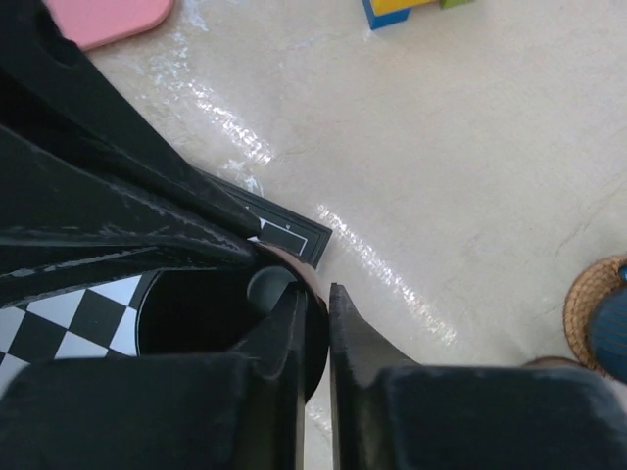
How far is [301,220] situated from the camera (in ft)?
1.002

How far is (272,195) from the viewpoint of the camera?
1.068 feet

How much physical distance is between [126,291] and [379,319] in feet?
0.676

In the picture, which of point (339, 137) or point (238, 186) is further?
point (339, 137)

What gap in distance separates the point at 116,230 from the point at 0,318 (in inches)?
12.32

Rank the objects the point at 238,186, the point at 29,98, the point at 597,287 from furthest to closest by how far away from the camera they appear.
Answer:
the point at 597,287 > the point at 238,186 > the point at 29,98

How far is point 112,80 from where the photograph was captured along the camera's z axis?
323 mm

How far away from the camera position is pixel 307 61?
0.326m

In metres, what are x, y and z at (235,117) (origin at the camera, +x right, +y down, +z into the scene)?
(-0.072, -0.105, 0.325)

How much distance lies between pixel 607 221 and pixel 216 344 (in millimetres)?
342

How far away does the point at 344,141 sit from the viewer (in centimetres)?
32.7

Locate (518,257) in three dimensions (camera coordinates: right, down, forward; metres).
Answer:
(0.169, 0.014, 0.329)

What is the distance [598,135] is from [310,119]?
250 mm

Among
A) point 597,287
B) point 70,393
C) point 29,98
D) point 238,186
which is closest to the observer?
point 70,393

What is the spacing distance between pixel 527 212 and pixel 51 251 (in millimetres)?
341

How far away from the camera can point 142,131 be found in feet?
0.284

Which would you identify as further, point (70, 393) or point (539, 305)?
point (539, 305)

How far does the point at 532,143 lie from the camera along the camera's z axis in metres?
0.329

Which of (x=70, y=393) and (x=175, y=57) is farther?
(x=175, y=57)

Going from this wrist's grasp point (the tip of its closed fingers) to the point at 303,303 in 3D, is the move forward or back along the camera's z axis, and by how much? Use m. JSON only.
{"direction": "back", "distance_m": 0.031}

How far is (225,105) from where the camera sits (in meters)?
0.325

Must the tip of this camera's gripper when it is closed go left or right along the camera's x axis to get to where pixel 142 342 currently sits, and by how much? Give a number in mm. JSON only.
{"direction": "left", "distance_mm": 61}

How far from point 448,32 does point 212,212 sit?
1.024 feet

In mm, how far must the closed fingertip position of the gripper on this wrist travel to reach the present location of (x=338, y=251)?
178

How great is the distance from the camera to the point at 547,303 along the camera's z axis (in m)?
0.329

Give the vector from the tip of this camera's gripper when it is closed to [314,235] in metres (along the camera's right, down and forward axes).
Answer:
(-0.004, -0.022, 0.156)

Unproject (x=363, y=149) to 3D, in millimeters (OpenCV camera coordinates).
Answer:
(36, -78, 327)
